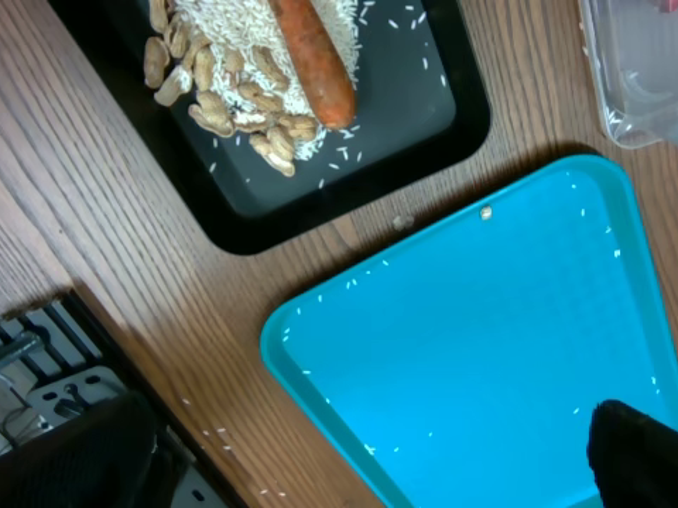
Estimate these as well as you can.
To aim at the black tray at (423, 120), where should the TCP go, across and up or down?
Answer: 33 millimetres to the right, then 20 millimetres up
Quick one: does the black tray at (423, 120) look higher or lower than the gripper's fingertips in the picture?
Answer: higher
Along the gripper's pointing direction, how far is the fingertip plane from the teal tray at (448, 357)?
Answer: 242 millimetres
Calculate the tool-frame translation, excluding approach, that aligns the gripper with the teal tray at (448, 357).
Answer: 65 millimetres to the right, then 178 millimetres down
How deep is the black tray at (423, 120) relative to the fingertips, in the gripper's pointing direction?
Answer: 237 millimetres
